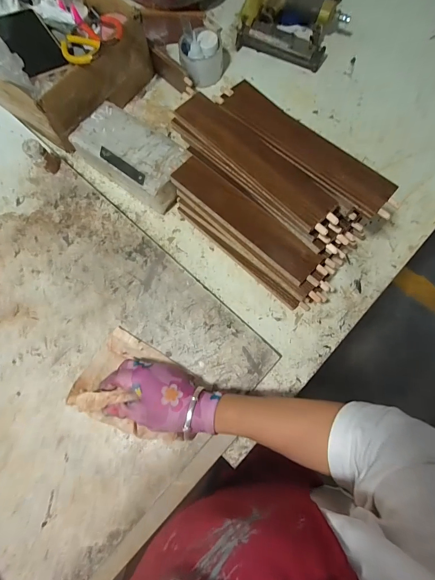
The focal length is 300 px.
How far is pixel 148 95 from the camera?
2.020 ft

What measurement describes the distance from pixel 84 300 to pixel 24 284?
10.7 centimetres

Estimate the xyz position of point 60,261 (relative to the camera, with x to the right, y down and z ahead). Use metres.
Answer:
(-0.261, -0.048, 0.500)

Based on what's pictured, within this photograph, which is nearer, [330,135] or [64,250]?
[64,250]

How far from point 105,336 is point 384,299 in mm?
1201

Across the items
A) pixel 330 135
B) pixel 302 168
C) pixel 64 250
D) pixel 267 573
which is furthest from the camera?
pixel 330 135

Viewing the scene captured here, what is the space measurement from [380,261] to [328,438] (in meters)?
0.307

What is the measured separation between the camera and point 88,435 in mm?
422

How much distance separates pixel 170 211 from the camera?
530 millimetres

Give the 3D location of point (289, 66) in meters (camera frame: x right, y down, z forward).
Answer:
(0.144, -0.450, 0.606)

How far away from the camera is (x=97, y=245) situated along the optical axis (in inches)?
19.80

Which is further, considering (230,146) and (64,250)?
(64,250)

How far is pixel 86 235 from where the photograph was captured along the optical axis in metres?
0.510

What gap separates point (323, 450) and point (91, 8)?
0.814m

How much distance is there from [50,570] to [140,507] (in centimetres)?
13.4

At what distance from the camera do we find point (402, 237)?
494mm

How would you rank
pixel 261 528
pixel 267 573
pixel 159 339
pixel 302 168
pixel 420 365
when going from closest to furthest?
1. pixel 267 573
2. pixel 261 528
3. pixel 302 168
4. pixel 159 339
5. pixel 420 365

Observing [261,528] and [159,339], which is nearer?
[261,528]

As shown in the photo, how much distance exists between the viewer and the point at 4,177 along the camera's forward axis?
549mm

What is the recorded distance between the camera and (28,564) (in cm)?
38.7

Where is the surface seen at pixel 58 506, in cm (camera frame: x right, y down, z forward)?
(-21.2, 29.0, 40.3)

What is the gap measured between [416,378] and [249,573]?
1283 millimetres

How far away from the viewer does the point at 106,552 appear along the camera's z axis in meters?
0.385
